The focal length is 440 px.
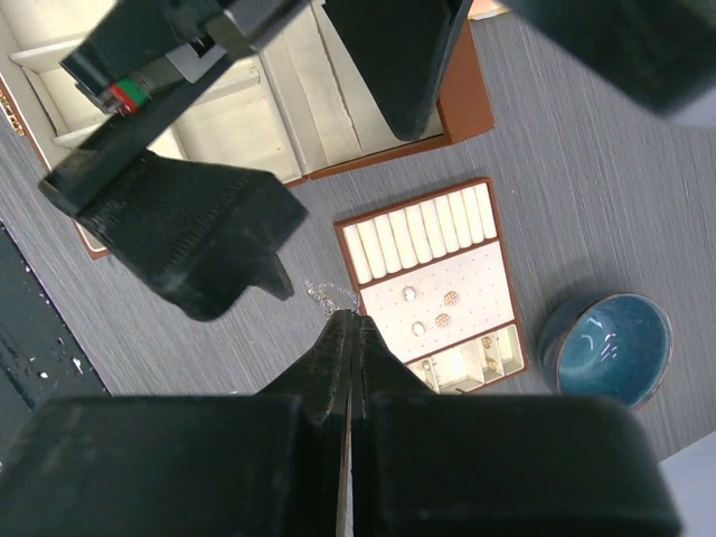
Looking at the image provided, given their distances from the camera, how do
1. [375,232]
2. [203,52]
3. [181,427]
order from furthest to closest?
[375,232], [203,52], [181,427]

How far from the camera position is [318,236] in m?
0.413

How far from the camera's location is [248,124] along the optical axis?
375mm

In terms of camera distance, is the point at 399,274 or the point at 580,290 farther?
the point at 580,290

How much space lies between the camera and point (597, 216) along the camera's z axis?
1.575 feet

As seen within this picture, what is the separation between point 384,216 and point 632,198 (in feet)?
0.972

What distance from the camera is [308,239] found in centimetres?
41.2

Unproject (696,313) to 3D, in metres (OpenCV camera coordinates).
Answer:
(0.421, 0.057, 0.541)

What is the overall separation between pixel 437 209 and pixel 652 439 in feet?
1.458

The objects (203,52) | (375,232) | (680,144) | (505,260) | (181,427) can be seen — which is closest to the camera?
(181,427)

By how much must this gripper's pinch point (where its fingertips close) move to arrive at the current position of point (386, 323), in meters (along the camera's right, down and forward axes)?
(0.029, 0.036, 0.272)

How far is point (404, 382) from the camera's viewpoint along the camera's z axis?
8.6 centimetres

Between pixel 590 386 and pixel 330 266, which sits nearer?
pixel 330 266

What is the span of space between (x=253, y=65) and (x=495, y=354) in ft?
1.193

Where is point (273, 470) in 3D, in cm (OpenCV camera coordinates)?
(-0.7, 1.6, 3.5)

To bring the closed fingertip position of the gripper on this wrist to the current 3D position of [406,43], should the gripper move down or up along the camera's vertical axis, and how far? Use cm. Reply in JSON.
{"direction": "up", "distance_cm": 9.7}

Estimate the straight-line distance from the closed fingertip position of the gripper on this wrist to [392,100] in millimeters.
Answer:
94

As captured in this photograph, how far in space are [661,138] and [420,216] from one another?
0.989ft

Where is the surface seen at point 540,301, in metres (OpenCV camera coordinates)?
(0.201, 0.037, 0.485)

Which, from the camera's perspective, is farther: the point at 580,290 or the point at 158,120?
the point at 580,290

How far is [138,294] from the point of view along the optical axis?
0.386m

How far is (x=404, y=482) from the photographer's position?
3.0 cm

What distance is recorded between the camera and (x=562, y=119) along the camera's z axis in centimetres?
44.7

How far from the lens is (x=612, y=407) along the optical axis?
0.112 feet

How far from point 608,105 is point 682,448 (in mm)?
467

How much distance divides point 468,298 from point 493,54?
0.778 ft

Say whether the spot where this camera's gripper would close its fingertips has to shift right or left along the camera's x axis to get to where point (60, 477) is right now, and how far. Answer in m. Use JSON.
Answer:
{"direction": "left", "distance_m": 0.018}
